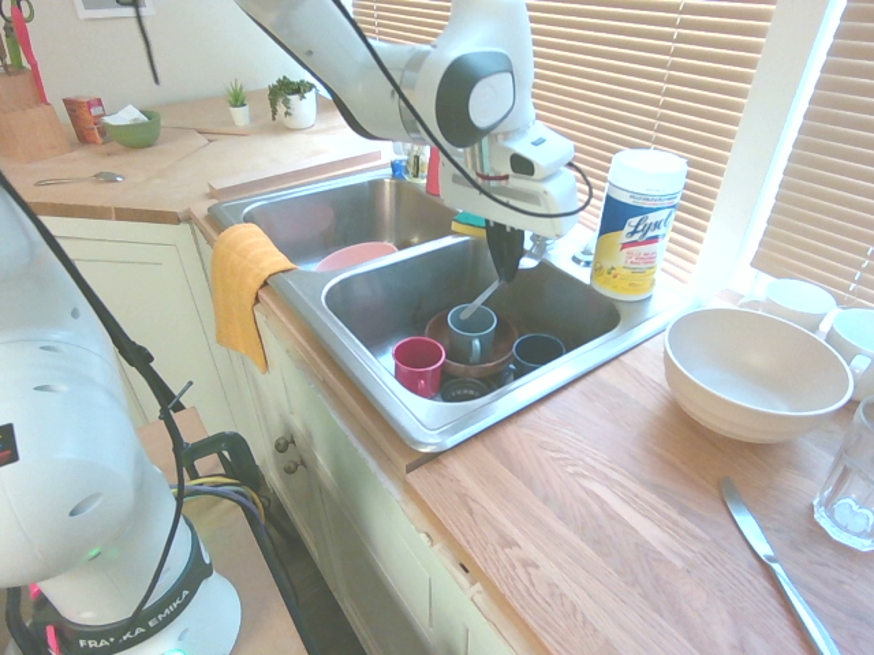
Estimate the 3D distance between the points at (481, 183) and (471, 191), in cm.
2.1
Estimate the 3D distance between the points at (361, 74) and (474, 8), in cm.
12.6
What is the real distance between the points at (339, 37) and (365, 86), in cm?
5.2
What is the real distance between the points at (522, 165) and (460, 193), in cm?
13.4
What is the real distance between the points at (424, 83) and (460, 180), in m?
0.210
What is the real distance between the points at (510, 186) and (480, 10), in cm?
19.3
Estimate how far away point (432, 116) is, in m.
0.508
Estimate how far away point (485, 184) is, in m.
0.677
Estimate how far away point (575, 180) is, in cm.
61.6
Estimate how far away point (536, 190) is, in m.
0.623
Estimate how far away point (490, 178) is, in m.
0.642
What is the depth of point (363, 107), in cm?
55.5
